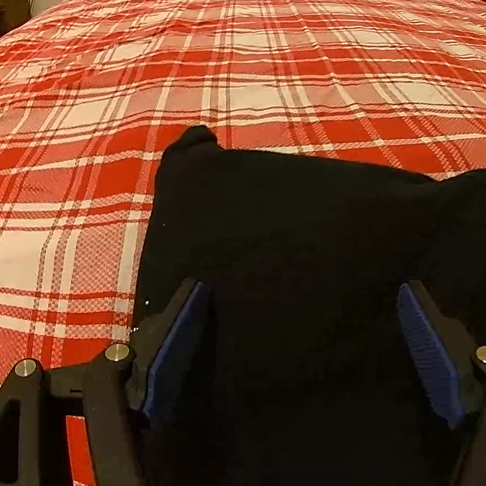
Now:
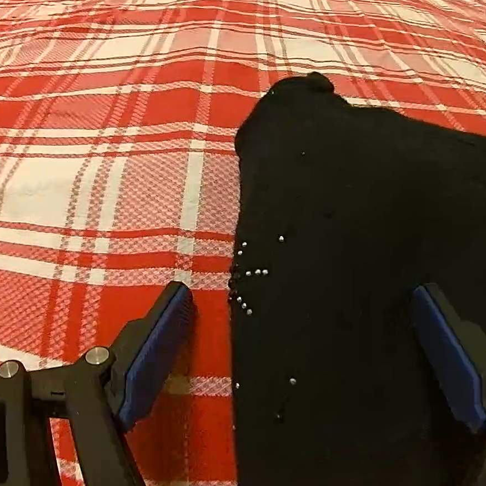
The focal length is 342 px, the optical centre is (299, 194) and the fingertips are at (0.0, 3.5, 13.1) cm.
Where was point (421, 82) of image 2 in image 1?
[363, 116]
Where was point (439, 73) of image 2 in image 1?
[386, 101]
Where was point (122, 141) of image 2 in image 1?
[78, 214]
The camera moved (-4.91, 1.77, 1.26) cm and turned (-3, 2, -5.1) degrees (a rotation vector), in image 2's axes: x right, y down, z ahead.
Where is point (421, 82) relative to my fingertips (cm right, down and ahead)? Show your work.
In image 1: (363, 116)
Lens distortion: too large to triangulate
Depth by eye ≈ 25.0 cm
Right of the camera ≈ 9.7 cm
Down from the camera ≈ -8.9 cm
Offset = (right, down, depth) − fingertips = (9.7, -8.9, 25.0) − (0.0, 3.5, 13.1) = (9.7, -12.4, 11.9) cm
Between the fingers? no
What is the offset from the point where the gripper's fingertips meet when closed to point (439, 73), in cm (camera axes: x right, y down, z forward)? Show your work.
In image 1: (386, 101)
Lens distortion: too large to triangulate
Depth by eye ≈ 27.2 cm
Right of the camera ≈ 12.4 cm
Down from the camera ≈ -10.8 cm
Offset = (right, down, depth) − fingertips = (12.4, -10.8, 27.2) − (0.0, 3.5, 13.1) = (12.4, -14.3, 14.1) cm
Between the fingers? no
